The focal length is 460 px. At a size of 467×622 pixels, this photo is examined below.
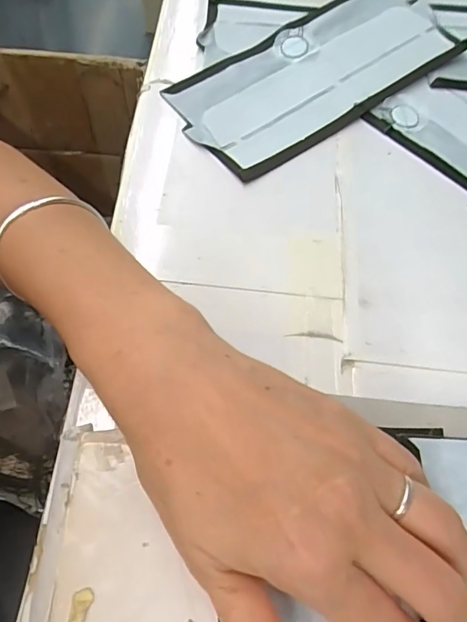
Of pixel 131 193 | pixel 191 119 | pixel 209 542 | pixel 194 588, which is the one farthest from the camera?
pixel 191 119

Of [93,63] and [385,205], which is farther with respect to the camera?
[93,63]

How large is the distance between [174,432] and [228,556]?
0.046m

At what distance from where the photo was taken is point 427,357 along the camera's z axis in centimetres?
27.3

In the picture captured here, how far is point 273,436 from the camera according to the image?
0.549 ft

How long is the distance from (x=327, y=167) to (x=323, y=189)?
2.0 centimetres

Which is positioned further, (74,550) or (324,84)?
(324,84)

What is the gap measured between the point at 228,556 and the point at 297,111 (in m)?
0.304

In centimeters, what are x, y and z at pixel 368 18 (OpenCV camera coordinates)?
(11.3, -24.5, 39.1)

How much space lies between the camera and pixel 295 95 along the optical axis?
0.349 meters

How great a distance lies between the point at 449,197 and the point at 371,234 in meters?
0.068

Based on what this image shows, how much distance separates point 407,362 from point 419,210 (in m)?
0.112

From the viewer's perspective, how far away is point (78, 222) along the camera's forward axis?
22.5 centimetres

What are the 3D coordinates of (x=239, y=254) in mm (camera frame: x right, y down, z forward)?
(4, -36, 295)

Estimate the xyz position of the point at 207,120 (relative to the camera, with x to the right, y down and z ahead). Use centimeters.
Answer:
(-1.9, -13.9, 33.6)

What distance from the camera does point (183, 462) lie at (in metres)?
0.164

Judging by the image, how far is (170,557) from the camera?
19.7cm

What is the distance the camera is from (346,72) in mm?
359

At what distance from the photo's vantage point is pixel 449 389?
0.881 feet

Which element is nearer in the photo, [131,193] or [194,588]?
[194,588]

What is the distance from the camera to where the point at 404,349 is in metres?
0.274

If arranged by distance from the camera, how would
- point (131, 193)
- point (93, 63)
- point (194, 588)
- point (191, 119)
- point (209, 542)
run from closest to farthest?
1. point (209, 542)
2. point (194, 588)
3. point (131, 193)
4. point (191, 119)
5. point (93, 63)
